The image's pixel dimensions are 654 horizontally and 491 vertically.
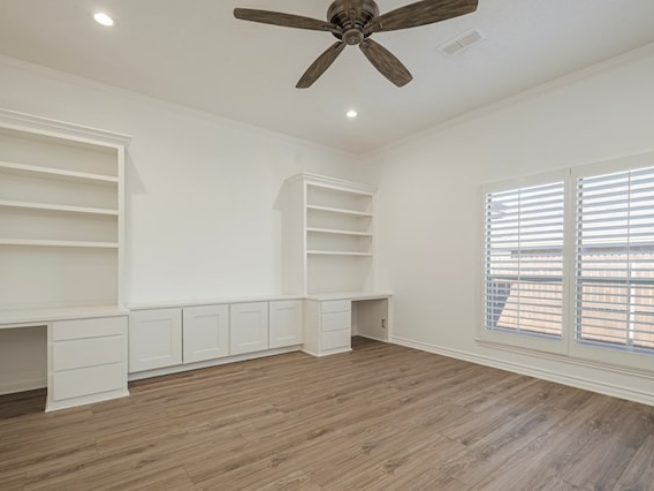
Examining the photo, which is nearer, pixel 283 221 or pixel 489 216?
pixel 489 216

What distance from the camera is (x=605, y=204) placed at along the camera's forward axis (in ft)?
9.83

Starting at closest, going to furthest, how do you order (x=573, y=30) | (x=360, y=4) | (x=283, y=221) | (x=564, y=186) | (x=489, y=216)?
(x=360, y=4), (x=573, y=30), (x=564, y=186), (x=489, y=216), (x=283, y=221)

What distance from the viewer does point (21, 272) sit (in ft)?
10.4

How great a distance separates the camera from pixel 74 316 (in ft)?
9.21

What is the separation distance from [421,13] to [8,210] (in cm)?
377

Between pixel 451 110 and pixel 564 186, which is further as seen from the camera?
pixel 451 110

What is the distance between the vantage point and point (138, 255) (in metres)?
3.75

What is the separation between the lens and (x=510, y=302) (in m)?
3.65

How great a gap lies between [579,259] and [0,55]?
220 inches

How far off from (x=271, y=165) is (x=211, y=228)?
1239 millimetres

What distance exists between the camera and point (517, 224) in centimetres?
361

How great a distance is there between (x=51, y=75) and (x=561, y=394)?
5.62m

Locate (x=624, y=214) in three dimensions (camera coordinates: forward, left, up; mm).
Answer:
(2873, -2570, 262)

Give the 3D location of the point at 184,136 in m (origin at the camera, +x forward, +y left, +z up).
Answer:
(4.07, 1.69, 1.29)

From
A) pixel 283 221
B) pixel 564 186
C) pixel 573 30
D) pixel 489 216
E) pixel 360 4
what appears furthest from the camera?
pixel 283 221

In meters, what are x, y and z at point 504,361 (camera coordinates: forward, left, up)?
(3.72, -1.97, -1.28)

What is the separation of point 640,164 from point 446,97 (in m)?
1.86

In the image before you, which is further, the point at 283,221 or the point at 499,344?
the point at 283,221

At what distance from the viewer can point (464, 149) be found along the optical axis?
13.7 feet

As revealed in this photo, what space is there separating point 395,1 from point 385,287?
12.2 feet

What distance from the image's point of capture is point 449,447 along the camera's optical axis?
2158mm

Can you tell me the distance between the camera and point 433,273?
4.48 m
